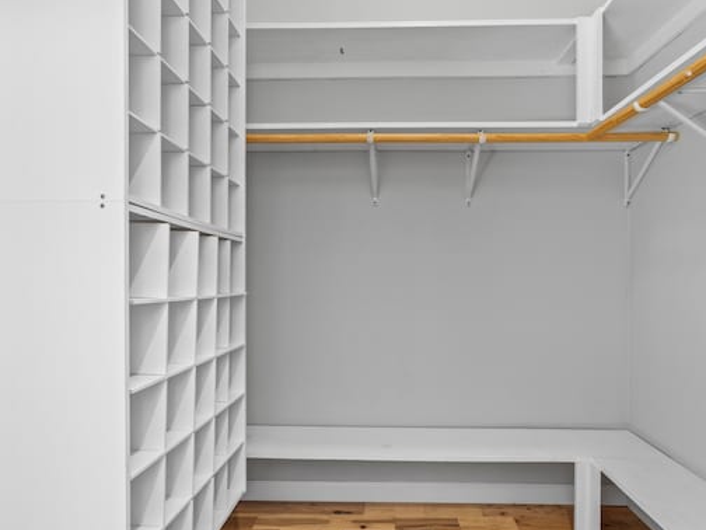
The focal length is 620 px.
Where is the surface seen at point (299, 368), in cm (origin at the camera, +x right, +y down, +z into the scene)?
(-25, 48, 291)

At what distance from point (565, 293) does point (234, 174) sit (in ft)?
5.14

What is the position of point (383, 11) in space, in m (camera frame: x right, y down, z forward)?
(0.14, -1.17, 2.89)

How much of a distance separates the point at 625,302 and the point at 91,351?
2328 millimetres

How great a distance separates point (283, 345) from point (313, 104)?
1.13 meters

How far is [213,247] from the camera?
1984mm

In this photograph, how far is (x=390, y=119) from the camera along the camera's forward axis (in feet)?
9.46

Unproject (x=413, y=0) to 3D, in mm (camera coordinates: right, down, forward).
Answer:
(282, -1215, 2875)

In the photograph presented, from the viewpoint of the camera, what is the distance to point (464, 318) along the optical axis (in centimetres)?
286

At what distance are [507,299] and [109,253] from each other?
1.98 m

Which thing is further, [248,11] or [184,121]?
[248,11]

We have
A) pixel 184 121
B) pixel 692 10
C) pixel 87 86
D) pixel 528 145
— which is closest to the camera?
pixel 87 86

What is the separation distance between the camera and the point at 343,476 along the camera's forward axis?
9.38ft

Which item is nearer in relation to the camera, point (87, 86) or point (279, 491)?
point (87, 86)

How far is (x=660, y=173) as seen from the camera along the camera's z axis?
250 centimetres

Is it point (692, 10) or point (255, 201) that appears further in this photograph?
point (255, 201)

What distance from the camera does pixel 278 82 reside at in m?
2.92

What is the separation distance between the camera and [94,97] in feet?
4.26

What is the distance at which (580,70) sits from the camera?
247cm

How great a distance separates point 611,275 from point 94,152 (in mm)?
2291

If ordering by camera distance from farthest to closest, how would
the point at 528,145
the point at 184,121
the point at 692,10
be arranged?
the point at 528,145 > the point at 692,10 > the point at 184,121

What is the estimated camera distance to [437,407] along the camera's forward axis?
2.86 metres

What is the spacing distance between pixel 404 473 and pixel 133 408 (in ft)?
5.12
